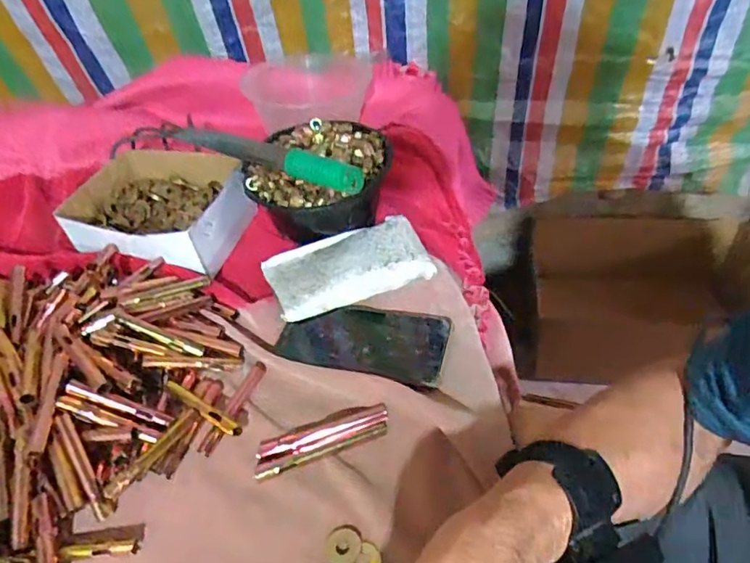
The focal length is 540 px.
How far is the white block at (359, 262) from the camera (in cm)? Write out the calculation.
Edges: (273, 292), (421, 242)
Physical span across the line of sight ≈ 15.9 cm
Span in pixels = sqrt((421 - 273)^2 + (292 - 242)^2) = 156 px
Distance from the camera = focal length * physical span / span in pixels = 540 * 15.9 / 156 = 55.0 cm
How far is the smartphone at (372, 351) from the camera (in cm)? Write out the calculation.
Edges: (285, 325), (444, 357)
Physical span across the line of sight ≈ 15.1 cm
Span in pixels = sqrt((444 - 285)^2 + (357 - 325)^2) = 162 px
Distance from the camera = focal length * physical span / span in pixels = 540 * 15.1 / 162 = 50.3 cm
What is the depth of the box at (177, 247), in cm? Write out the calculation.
Edges: (67, 197), (245, 230)
Physical span across the line of sight ≈ 20.3 cm
Span in pixels = sqrt((245 - 67)^2 + (230 - 197)^2) = 181 px
Distance from the camera = focal length * physical span / span in pixels = 540 * 20.3 / 181 = 60.6 cm
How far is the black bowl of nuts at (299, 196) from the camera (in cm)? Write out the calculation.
Edges: (242, 167), (391, 167)
Physical span across the line of sight ≈ 16.8 cm
Span in pixels = 391 - 242 = 149 px
Distance from the camera = focal length * physical span / span in pixels = 540 * 16.8 / 149 = 60.9 cm
